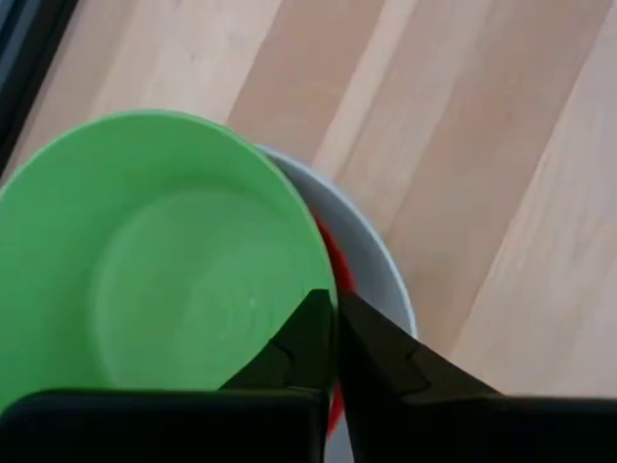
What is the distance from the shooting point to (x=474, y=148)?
0.640 ft

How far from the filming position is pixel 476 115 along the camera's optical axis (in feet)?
0.642

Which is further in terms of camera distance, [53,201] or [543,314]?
[543,314]

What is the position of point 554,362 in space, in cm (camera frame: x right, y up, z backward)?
(11.0, -5.9, -19.0)

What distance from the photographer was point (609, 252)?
19.0 centimetres

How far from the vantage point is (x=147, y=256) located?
139 millimetres

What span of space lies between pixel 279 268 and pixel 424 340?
96mm

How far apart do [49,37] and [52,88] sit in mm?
24

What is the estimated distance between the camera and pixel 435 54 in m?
0.198

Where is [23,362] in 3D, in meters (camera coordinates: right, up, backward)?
(-0.086, -0.039, -0.120)

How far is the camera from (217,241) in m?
0.136

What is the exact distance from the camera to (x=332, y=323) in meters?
0.086

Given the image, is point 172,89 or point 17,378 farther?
point 172,89

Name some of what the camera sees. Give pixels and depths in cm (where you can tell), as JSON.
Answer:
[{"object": "red bowl", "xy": [328, 245]}, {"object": "green bowl", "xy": [133, 269], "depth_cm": 13.9}, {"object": "white bowl", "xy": [374, 263]}]

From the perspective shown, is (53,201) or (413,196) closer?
(53,201)

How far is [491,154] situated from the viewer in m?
0.195

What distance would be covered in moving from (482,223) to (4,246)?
0.609 feet

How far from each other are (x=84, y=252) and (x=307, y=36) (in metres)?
0.142
